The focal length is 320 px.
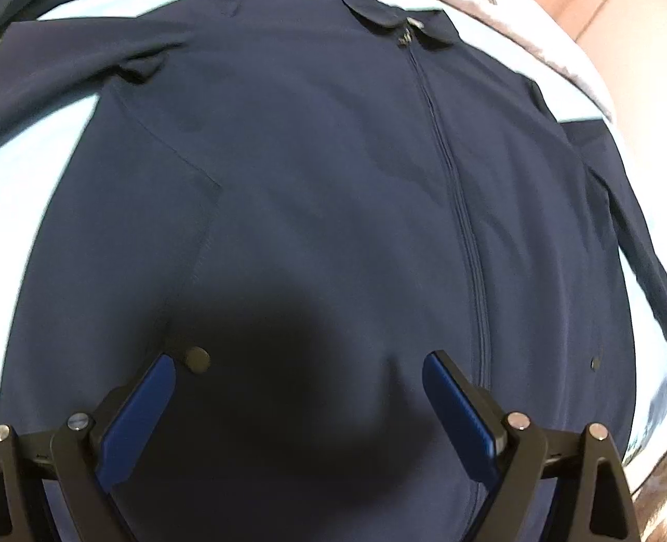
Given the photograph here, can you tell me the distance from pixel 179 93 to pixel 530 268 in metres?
0.268

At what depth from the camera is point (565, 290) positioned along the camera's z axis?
0.677ft

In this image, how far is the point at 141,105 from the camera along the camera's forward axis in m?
0.156

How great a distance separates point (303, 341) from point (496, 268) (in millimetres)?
133

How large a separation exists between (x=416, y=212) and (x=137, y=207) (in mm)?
154

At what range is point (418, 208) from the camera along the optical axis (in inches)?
7.30

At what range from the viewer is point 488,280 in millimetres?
182

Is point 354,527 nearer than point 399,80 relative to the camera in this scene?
Yes

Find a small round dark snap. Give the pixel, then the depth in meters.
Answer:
(196, 358), 0.119 meters

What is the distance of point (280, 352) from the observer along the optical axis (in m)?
0.132

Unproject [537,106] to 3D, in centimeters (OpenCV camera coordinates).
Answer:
(27.4, -21.0, 31.3)

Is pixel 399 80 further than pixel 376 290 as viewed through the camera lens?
Yes

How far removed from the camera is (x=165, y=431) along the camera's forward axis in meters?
0.105

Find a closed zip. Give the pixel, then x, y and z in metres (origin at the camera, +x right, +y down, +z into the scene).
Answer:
[454,175], at (0.087, -0.067, 0.209)

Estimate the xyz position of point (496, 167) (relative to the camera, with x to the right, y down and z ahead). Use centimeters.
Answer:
(13.7, -8.4, 23.0)

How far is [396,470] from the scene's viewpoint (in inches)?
4.97

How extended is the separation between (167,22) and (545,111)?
1.404 ft

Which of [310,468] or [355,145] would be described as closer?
[310,468]

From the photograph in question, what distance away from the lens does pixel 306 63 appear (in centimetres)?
20.8

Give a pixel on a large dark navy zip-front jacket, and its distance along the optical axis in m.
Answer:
(302, 197), 0.162 m
